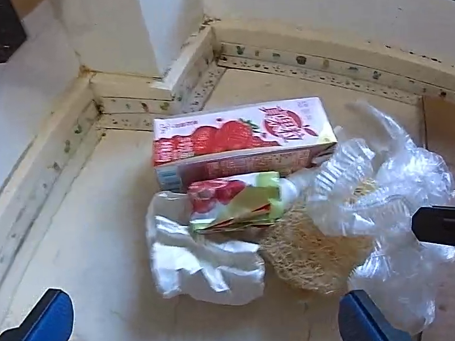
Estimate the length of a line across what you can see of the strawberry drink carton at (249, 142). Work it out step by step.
Real size: about 13.5 cm
Edges: (153, 157), (332, 130)
Size in the image = sqrt((332 - 153)^2 + (157 - 130)^2) = 181 px
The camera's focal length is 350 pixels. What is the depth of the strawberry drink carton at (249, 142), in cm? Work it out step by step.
Distance = focal length * real size / size in the image = 350 * 13.5 / 181 = 26.1 cm
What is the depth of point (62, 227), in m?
0.282
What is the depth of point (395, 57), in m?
0.283
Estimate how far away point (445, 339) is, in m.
0.184
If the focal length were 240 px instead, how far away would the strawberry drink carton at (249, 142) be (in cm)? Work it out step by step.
Distance = focal length * real size / size in the image = 240 * 13.5 / 181 = 17.9 cm
